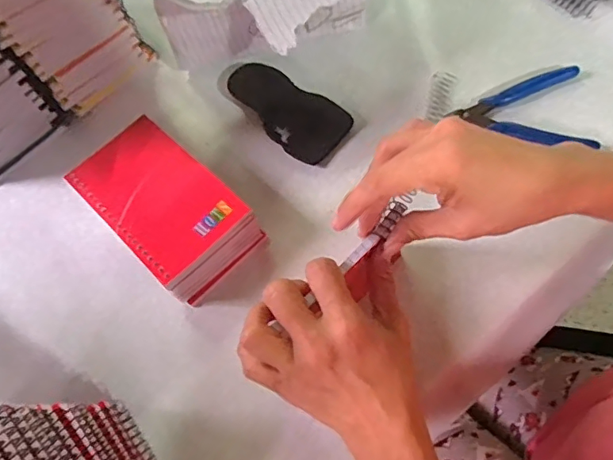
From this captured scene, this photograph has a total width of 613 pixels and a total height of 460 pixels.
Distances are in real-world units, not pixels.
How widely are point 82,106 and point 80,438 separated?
303 millimetres

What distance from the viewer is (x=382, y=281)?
328 mm

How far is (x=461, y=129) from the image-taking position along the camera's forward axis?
0.901 feet

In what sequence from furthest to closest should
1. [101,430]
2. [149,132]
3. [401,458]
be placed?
[149,132]
[101,430]
[401,458]

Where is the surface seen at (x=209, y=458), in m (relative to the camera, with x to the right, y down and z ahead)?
(-0.066, 0.157, 0.354)

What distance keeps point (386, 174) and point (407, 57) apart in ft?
0.810

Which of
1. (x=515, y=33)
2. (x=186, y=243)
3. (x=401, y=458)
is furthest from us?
(x=515, y=33)

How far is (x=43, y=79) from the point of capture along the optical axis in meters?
0.439

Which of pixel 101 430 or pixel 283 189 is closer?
pixel 101 430

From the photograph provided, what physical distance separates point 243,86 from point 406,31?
167 mm

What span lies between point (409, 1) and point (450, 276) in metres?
0.284

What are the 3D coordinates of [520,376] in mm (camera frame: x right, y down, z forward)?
(208, 142, 486)

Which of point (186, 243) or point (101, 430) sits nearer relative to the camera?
point (101, 430)

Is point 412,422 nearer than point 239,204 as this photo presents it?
Yes

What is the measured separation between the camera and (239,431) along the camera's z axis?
0.360m

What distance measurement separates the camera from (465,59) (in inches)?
18.35

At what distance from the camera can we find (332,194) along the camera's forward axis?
0.425 metres

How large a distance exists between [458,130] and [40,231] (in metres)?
0.353

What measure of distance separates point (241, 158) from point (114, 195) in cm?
11.2

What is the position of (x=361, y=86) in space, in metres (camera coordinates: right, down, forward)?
(0.050, -0.132, 0.466)

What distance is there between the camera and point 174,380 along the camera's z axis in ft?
1.250

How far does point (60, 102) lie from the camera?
0.465 m

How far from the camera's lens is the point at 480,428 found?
0.478 meters
